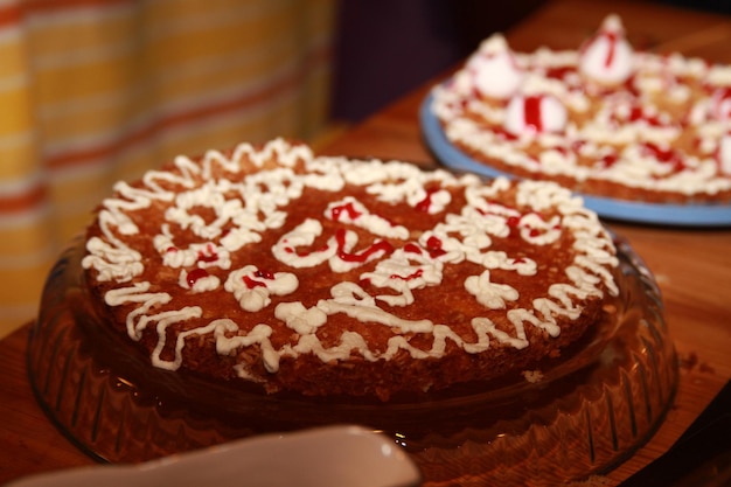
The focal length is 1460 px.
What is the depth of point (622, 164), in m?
0.89
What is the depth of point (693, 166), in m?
0.89
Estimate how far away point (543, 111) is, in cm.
91.9
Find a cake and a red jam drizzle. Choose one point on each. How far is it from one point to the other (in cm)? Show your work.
Cake: pixel (347, 275), depth: about 68.5 cm
Red jam drizzle: pixel (364, 252), depth: about 69.9 cm
Offset in the image plane: about 1.3 cm
Depth offset = 69.9 - 68.5 = 1.4 cm
Straight-line distance = sqrt(offset in the image plane^2 + depth offset^2) = sqrt(1.3^2 + 1.4^2) = 1.9 cm
